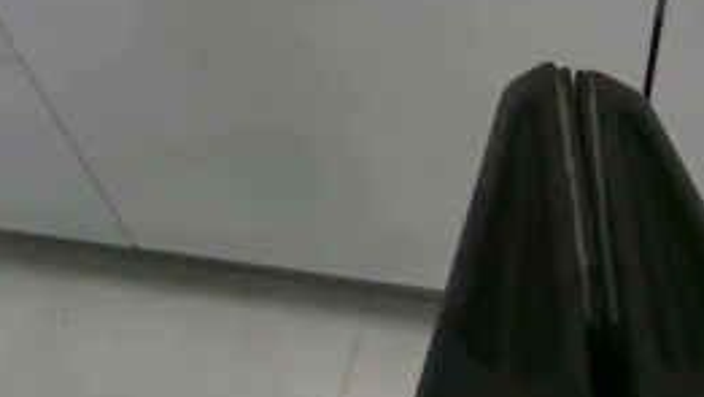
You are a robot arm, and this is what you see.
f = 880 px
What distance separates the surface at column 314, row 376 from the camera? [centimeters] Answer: I'd estimate 80 cm.
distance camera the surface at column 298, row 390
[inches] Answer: The camera is 31 in from the surface at column 298, row 390.
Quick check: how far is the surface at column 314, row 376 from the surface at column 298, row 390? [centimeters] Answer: About 2 cm apart.
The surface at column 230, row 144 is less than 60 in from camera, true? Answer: Yes
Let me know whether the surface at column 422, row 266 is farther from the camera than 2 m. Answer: No
